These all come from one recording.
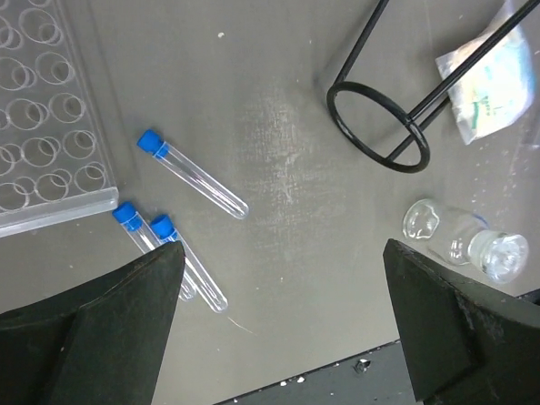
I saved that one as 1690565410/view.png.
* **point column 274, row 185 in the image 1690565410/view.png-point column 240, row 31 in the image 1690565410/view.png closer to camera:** point column 240, row 31 in the image 1690565410/view.png
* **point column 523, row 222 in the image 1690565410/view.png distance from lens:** 38.0 cm
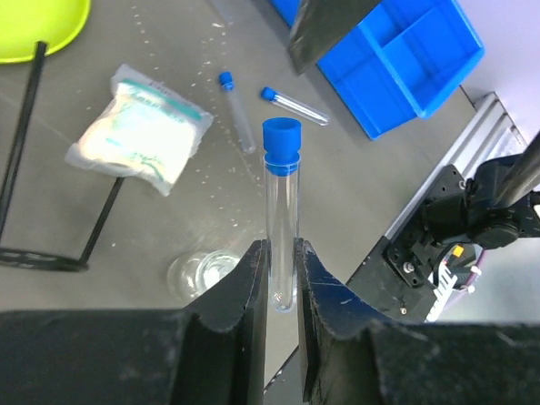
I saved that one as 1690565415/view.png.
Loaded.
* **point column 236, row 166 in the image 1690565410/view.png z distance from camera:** 25.3 cm
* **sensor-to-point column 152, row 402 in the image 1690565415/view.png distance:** 3.1 cm
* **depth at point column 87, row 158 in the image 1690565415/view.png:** 27.6 cm
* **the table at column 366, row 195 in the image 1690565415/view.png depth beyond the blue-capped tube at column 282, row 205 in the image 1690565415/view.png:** 31.3 cm
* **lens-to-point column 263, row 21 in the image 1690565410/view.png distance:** 23.4 cm
